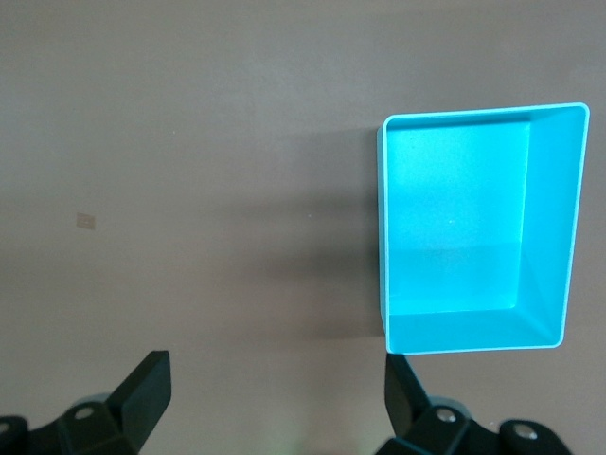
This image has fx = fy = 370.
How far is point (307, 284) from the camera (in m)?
0.591
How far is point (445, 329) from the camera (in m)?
0.550
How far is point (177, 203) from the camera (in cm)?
56.4
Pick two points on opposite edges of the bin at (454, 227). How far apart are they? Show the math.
Real size ≈ 24.5 cm
Edges: (380, 231), (576, 228)
Apparent size = √((576 - 380)² + (231 - 228)²) = 196 px
